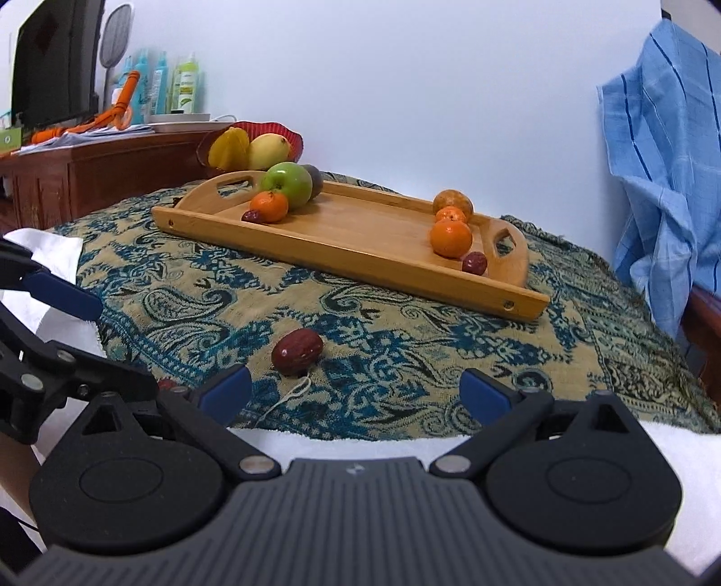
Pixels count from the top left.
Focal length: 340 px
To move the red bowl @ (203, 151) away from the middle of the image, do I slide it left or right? Left.
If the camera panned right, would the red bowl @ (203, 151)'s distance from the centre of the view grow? Yes.
